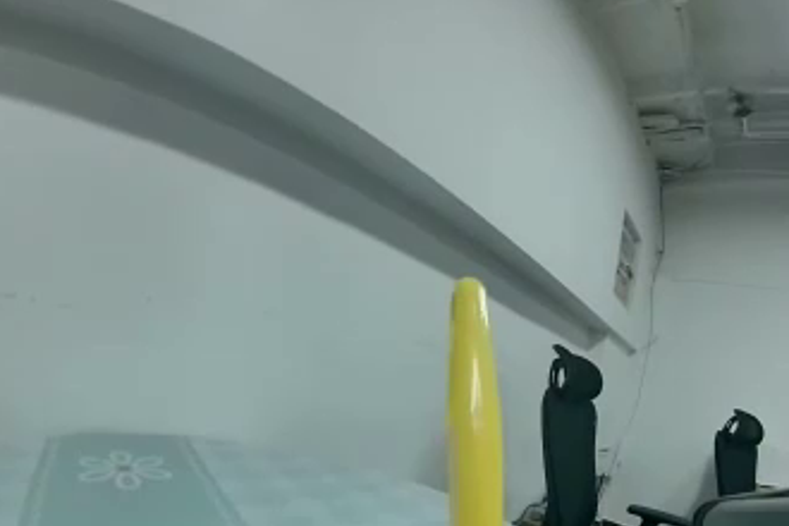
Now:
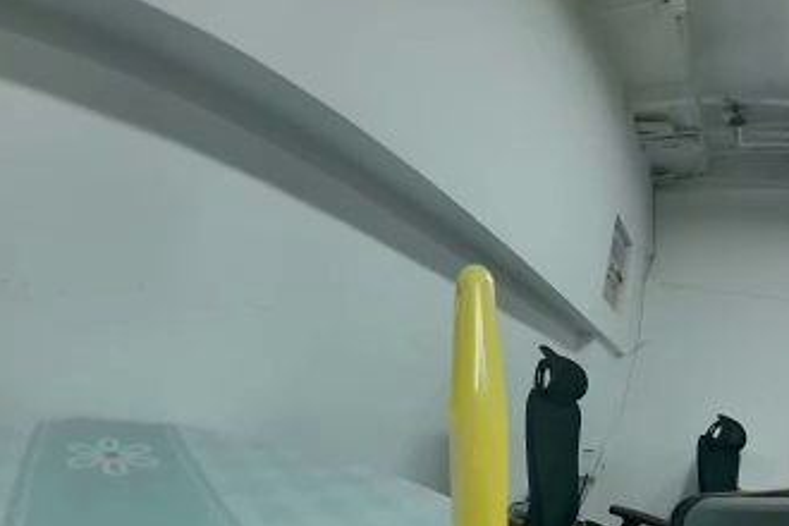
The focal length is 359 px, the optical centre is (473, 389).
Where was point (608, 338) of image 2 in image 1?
[620, 335]
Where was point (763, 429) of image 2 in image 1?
[779, 420]
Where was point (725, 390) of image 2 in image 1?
[739, 383]
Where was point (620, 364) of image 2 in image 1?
[633, 361]
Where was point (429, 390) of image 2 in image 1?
[441, 393]
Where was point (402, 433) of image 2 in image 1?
[416, 438]
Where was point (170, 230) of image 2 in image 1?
[177, 240]
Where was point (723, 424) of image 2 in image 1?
[739, 419]
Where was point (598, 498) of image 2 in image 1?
[616, 497]
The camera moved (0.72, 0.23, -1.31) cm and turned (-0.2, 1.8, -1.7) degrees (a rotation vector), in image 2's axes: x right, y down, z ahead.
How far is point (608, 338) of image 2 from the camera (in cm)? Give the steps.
Match in image 1: (620, 335)
Lens distortion: small
Without the rotation = (620, 335) rotated by (0.2, -1.8, 1.7) degrees = (609, 339)
Shift in x = 609 − 608 = 1 px, too small to triangulate
Depth ≈ 238.2 cm
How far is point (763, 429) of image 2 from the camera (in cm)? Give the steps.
Match in image 1: (779, 420)
Lens distortion: too large to triangulate
Depth ≈ 222.5 cm
